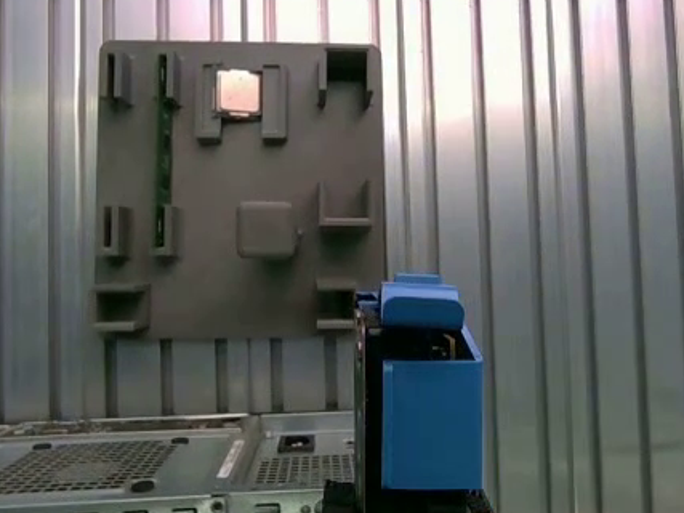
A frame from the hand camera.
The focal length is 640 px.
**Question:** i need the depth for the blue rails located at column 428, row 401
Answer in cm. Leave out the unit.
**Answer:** 12.5

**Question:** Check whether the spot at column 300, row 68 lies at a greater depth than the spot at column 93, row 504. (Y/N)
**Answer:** Y

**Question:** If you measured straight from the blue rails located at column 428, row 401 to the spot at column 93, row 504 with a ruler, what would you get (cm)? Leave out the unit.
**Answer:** 22.8

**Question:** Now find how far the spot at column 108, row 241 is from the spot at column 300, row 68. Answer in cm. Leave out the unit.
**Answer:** 18.4

